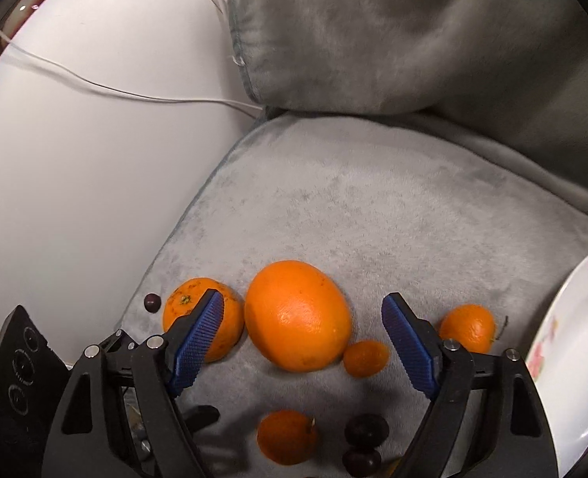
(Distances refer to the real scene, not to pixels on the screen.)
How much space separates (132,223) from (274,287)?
24.7 cm

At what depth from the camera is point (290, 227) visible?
0.207 metres

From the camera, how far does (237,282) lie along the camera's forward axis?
208 mm

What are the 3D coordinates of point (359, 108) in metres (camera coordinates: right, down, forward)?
(0.064, -0.127, 0.205)

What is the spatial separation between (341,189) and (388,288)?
93mm

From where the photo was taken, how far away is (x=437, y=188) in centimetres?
15.6

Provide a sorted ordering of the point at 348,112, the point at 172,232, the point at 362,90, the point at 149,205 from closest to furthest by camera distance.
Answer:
the point at 362,90, the point at 348,112, the point at 149,205, the point at 172,232

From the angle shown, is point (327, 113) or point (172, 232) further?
point (172, 232)

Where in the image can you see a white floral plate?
[572,358]

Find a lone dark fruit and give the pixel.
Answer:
(151, 302)

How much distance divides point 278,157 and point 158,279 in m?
0.208

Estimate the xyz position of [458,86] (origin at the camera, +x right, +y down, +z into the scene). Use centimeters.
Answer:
(11.6, -10.7, 11.5)

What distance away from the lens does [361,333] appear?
144mm

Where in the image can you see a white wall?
(83,148)

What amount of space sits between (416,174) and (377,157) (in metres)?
0.041

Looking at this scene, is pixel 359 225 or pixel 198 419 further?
pixel 359 225

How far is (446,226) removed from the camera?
14.2 centimetres

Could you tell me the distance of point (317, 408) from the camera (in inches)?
5.17

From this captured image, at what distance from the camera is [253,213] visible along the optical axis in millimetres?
236

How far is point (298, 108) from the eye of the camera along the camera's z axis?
25.1 cm
